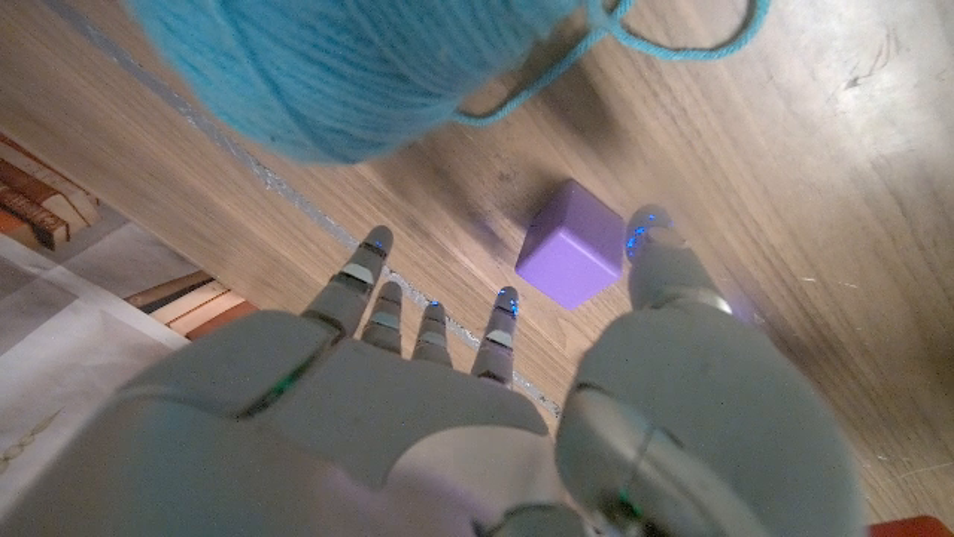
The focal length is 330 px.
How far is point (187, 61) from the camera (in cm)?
9.0
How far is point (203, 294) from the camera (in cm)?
41.5
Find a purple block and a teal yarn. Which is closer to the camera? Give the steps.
Purple block: at (574, 261), depth: about 16.3 cm
Teal yarn: at (358, 67), depth: about 8.1 cm
Compare the depths: 8.1 < 16.3
Closer to the camera: teal yarn
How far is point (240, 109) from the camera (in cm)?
9.7
